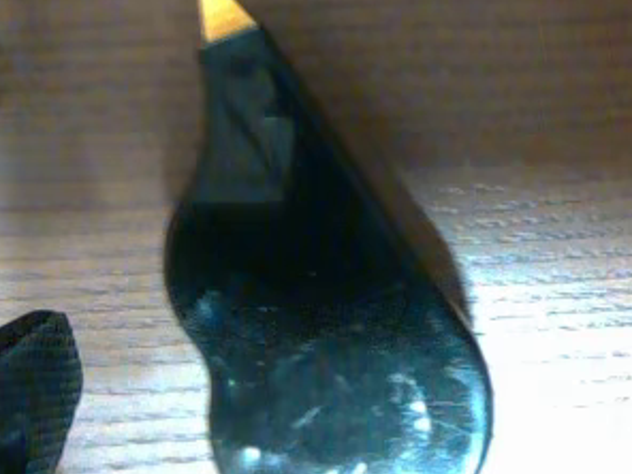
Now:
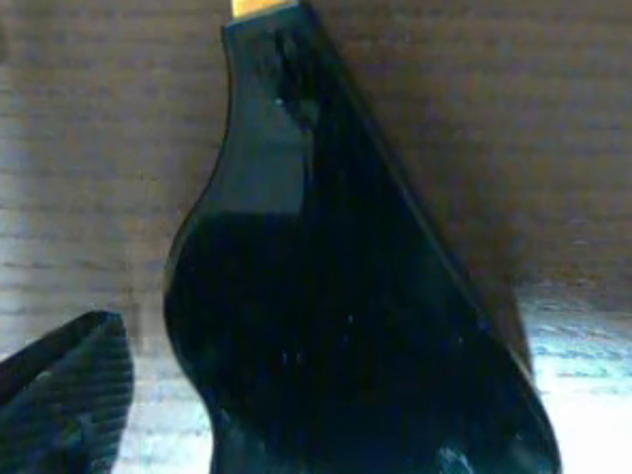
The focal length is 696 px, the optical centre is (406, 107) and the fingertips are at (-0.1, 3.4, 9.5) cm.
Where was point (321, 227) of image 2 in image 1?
[288, 210]
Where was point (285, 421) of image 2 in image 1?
[266, 360]
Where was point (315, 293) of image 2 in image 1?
[285, 260]
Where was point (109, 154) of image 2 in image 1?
[108, 160]
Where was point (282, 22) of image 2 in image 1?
[246, 45]
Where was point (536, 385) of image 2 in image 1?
[473, 328]
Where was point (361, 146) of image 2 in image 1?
[316, 143]
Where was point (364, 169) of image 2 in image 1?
[319, 161]
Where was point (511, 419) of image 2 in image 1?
[447, 347]
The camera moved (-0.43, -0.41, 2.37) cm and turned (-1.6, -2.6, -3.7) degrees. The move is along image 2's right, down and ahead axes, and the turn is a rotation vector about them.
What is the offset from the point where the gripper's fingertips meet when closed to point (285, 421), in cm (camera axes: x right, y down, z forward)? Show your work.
Match in image 1: (266, 360)
Lens distortion: small
With the camera's turn undone = (266, 360) rotated by (1.6, 2.6, 3.7) degrees = (285, 328)
Parallax in y = 328 − 421 = -93 px
Pixels from centre = 328 − 107 = 221 px
Depth = (focal length × move down − pixels from centre × move ahead) / parallax = (696 × (-0.41) − 221 × 2.37) / (-93) = (-285.36 − 523.77) / (-93) = -809.13 / (-93) = 8.7 cm
Right of the camera = (x − centre x) × depth / focal length = (285 − 406) × 8.7 / 696 = -1.5 cm
Down from the camera = (y − centre y) × depth / focal length = (421 − 107) × 8.7 / 696 = 3.9 cm
From the fingertips = (right, down, depth) − fingertips = (-1.5, 3.9, 8.7) − (-0.1, 3.4, 9.5) = (-1.4, 0.5, -0.8) cm
If I closed now, would that point be between the fingertips? yes
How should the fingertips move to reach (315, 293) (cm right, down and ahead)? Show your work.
Match in image 1: (285, 260)
Lens distortion: small
With the camera's turn undone = (285, 260) rotated by (1.6, 2.6, 3.7) degrees = (309, 232)
Parallax in y = 232 − 293 = -61 px
Pixels from centre = 232 − 107 = 125 px
Depth = (focal length × move down − pixels from centre × move ahead) / parallax = (696 × (-0.41) − 125 × 2.37) / (-61) = (-285.36 − 296.25) / (-61) = -581.61 / (-61) = 9.5 cm
Right of the camera = (x − centre x) × depth / focal length = (315 − 406) × 9.5 / 696 = -1.2 cm
Down from the camera = (y − centre y) × depth / focal length = (293 − 107) × 9.5 / 696 = 2.5 cm
From the fingertips = (right, down, depth) − fingertips = (-1.2, 2.5, 9.5) − (-0.1, 3.4, 9.5) = (-1.1, -0.9, 0.0) cm
If I closed now, would that point be between the fingertips? yes
